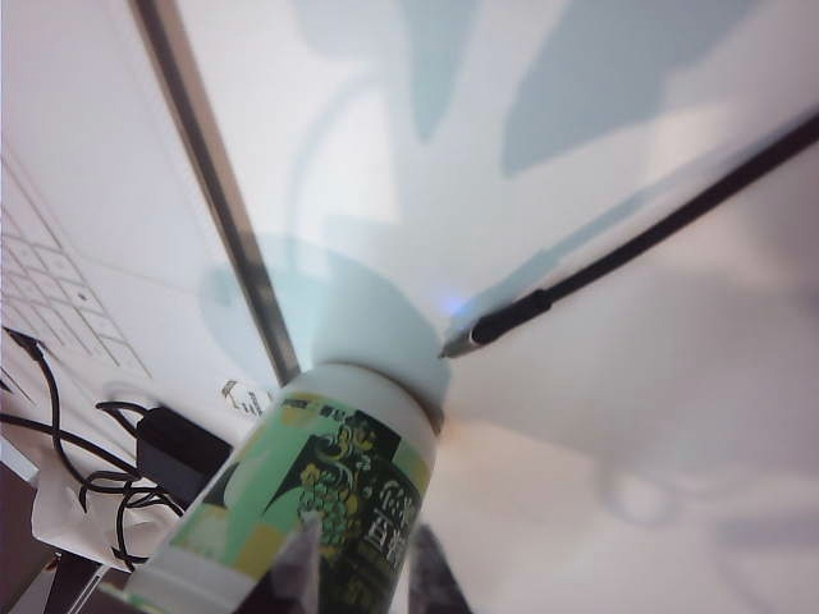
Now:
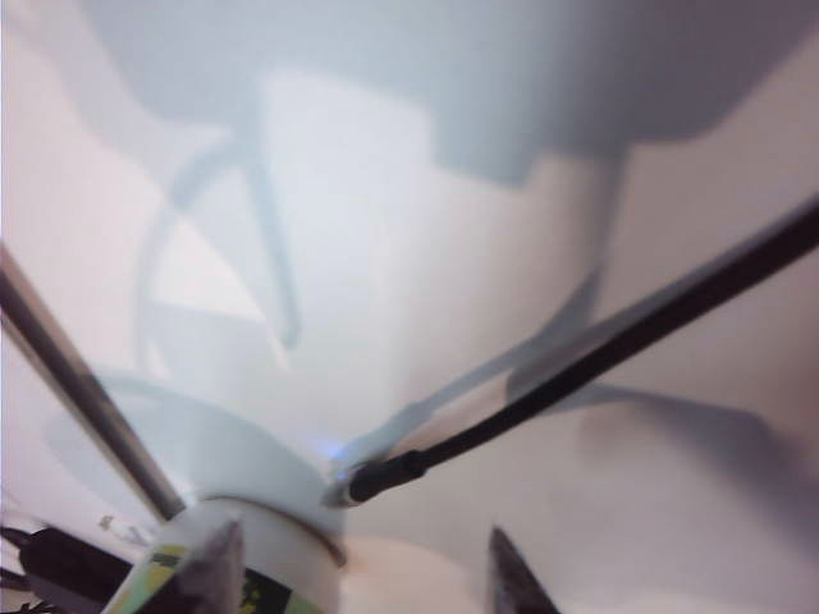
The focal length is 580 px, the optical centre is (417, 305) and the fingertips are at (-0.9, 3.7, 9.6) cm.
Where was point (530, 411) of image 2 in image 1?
[669, 229]
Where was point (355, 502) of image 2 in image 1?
[477, 344]
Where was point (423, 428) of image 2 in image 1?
[545, 278]
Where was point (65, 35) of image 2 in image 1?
out of view
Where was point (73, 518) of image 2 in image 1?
[196, 387]
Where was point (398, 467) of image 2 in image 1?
[525, 305]
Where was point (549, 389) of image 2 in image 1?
[690, 208]
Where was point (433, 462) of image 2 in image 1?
[562, 293]
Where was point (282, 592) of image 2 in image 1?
[393, 438]
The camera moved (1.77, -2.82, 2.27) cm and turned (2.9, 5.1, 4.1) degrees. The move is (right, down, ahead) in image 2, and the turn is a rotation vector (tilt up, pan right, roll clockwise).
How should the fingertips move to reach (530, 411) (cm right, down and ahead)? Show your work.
In image 1: (669, 229)
Lens distortion: small
Corrected for the turn = (669, 229) rotated by (-2.9, -5.1, -4.1) degrees = (604, 245)
Shift in y = 245 - 411 = -166 px
Pixels from centre = 245 - 305 = -60 px
Depth = (focal length · move down - pixels from centre · move ahead) / shift = (580 · (-2.82) - (-60) · 2.27) / (-166) = (-1635.6 - (-136.2)) / (-166) = -1499.4 / (-166) = 9.0 cm
Right of the camera = (x - centre x) · depth / focal length = (530 - 417) · 9.0 / 580 = 1.8 cm
Down from the camera = (y - centre y) · depth / focal length = (411 - 305) · 9.0 / 580 = 1.6 cm
Offset = (right, down, depth) - fingertips = (1.8, 1.6, 9.0) - (-0.9, 3.7, 9.6) = (2.7, -2.1, -0.6) cm
Is that point where the fingertips would close? no
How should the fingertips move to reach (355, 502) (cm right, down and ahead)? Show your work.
In image 1: (477, 344)
Lens distortion: small
Corrected for the turn = (477, 344) rotated by (-2.9, -5.1, -4.1) degrees = (429, 371)
Shift in y = 371 - 502 = -131 px
Pixels from centre = 371 - 305 = 66 px
Depth = (focal length · move down - pixels from centre · move ahead) / shift = (580 · (-2.82) - 66 · 2.27) / (-131) = (-1635.6 - 149.82) / (-131) = -1785.42 / (-131) = 13.6 cm
Right of the camera = (x - centre x) · depth / focal length = (355 - 417) · 13.6 / 580 = -1.5 cm
Down from the camera = (y - centre y) · depth / focal length = (502 - 305) · 13.6 / 580 = 4.6 cm
Offset = (right, down, depth) - fingertips = (-1.5, 4.6, 13.6) - (-0.9, 3.7, 9.6) = (-0.6, 0.9, 4.0) cm
Is that point where the fingertips would close? no
